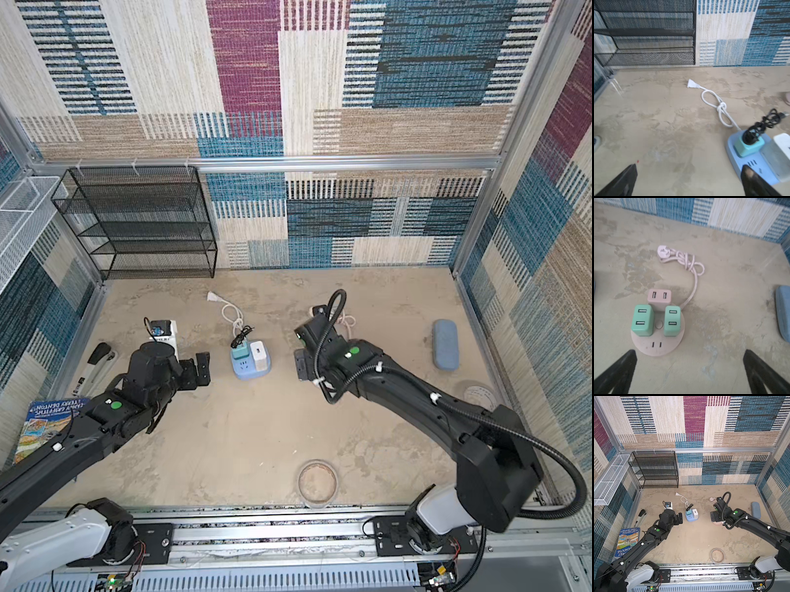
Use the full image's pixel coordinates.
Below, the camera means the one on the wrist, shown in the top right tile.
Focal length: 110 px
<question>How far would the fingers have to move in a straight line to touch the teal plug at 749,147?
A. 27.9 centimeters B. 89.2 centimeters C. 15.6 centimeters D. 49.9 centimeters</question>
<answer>C</answer>
